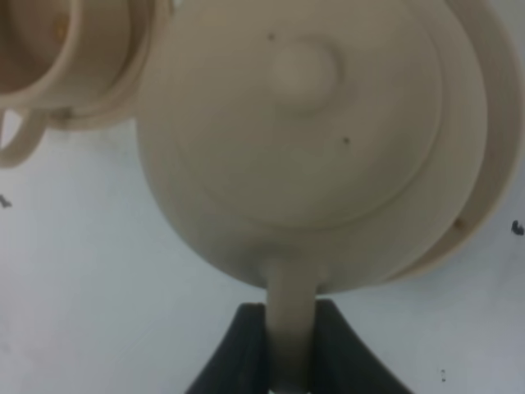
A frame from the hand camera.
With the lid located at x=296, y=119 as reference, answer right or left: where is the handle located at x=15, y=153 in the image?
left
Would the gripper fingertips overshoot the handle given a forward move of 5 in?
Yes
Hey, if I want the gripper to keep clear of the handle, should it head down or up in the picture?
down
